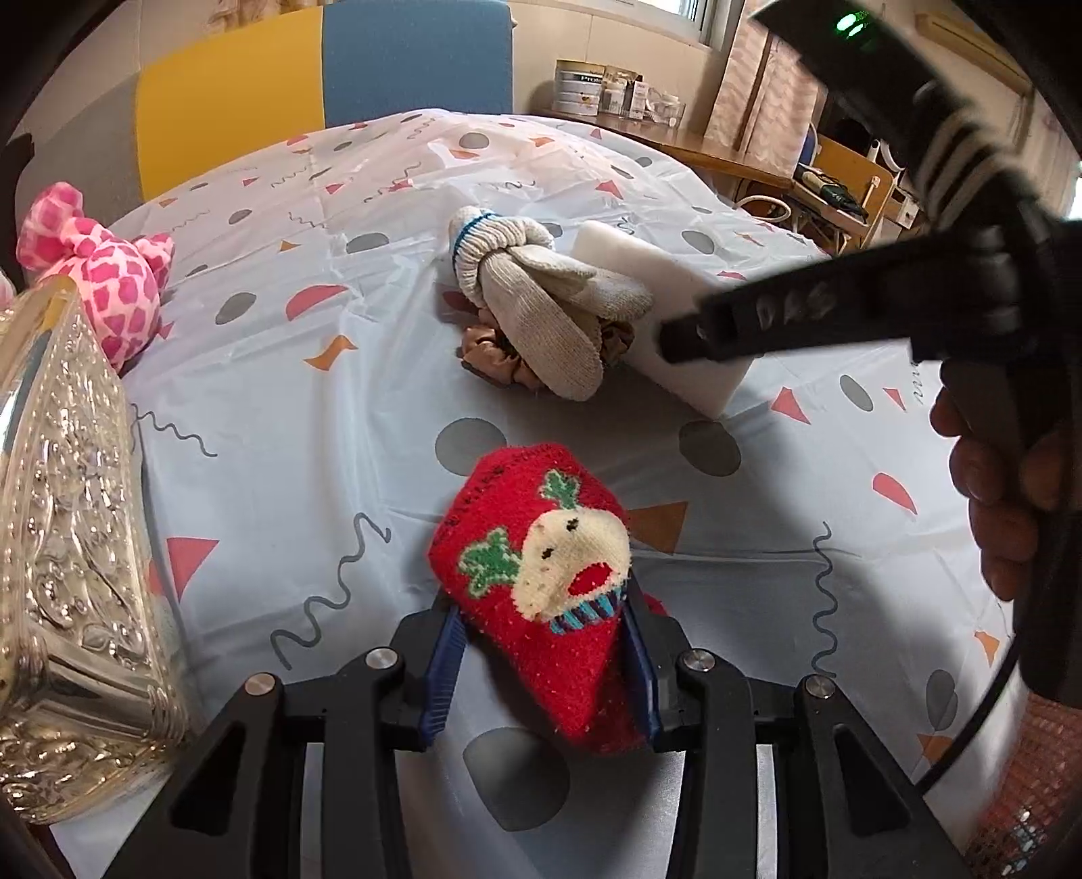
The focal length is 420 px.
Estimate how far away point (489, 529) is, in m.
0.103
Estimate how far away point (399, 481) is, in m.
0.144
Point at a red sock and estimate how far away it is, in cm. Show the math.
Pixel: (531, 550)
Edge pixels: (502, 648), (629, 544)
Size in the image = √((629 − 502)² + (648 − 544)²) = 164 px
Physical size ≈ 4.1 cm
Distance = focal length × physical size ÷ size in the image = 420 × 4.1 ÷ 164 = 10.5 cm
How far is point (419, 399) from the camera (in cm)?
16.8
